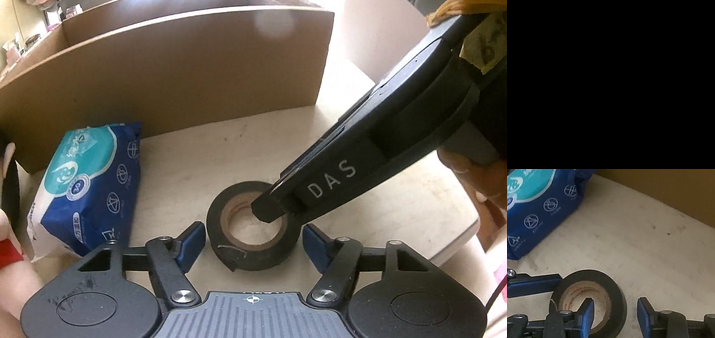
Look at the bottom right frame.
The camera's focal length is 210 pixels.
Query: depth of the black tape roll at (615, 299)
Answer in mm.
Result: Approx. 146 mm
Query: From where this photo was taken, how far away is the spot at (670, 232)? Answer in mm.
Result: Approx. 187 mm
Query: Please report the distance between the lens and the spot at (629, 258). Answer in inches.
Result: Approx. 7.4 in
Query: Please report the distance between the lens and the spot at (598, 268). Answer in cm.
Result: Approx. 19.2 cm
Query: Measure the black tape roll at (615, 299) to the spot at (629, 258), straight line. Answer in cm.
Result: Approx. 5.3 cm
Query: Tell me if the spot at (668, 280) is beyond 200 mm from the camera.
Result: No
